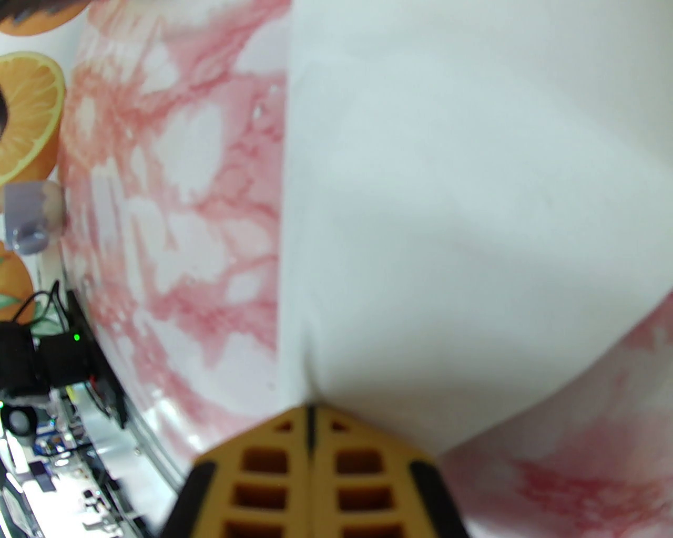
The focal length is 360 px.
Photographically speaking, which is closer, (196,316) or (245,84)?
(245,84)

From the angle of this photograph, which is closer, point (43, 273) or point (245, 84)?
point (245, 84)

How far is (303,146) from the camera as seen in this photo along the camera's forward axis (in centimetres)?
9.4

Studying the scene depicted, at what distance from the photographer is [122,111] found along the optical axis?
18.9 cm

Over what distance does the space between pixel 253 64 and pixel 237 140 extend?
2.7 cm

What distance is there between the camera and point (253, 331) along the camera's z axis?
0.120 metres

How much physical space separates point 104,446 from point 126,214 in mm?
554

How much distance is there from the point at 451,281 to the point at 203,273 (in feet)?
0.322

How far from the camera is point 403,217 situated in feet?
0.255

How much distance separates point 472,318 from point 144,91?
0.192 m

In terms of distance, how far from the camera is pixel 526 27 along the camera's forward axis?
2.02 inches

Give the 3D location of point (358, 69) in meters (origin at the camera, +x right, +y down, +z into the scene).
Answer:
(0.011, -0.047, 0.079)

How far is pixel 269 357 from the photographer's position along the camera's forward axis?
0.380ft

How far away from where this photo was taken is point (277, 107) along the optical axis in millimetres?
100

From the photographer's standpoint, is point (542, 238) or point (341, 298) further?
point (341, 298)

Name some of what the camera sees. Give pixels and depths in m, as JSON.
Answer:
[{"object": "white paper napkin", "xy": [447, 209], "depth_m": 0.070}]

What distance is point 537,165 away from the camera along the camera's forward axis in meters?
0.057

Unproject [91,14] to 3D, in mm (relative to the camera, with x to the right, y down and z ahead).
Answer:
(-305, -325, 300)
